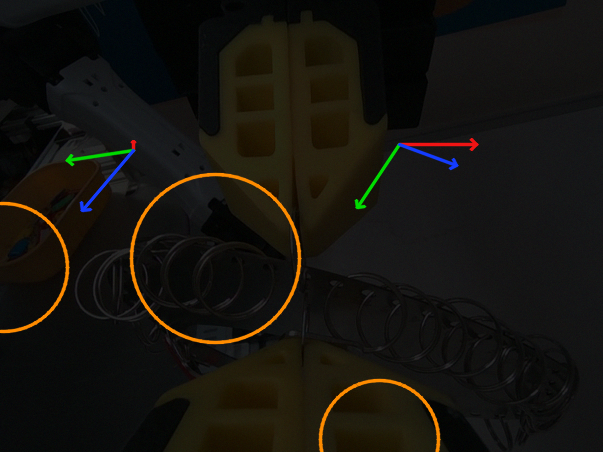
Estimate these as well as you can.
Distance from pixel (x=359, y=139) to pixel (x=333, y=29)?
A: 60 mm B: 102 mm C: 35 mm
C
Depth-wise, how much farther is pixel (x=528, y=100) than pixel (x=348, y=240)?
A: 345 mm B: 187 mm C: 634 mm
B
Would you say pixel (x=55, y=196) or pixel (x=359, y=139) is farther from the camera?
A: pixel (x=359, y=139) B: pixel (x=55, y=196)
B
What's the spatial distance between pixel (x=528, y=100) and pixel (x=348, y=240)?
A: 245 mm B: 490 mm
B
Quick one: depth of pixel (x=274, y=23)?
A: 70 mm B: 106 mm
B
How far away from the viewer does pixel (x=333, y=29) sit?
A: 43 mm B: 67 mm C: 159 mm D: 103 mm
D
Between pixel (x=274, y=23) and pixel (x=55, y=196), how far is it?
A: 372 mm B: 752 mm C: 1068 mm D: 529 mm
B
